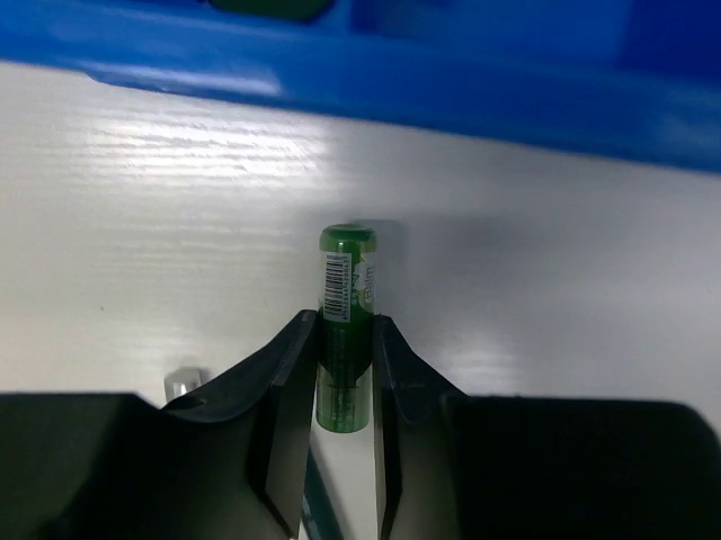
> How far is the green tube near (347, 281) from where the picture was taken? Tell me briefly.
Estimated at 5.3 inches.
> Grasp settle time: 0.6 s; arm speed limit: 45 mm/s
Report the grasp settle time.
The grasp settle time is 0.6 s.
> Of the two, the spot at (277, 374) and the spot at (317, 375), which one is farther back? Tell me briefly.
Looks like the spot at (317, 375).
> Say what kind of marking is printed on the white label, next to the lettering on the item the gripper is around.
a barcode
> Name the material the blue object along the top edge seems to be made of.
plastic
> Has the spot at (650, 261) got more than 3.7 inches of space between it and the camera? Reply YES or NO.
YES
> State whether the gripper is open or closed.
The gripper is partly open, with its fingers on either side of an object.
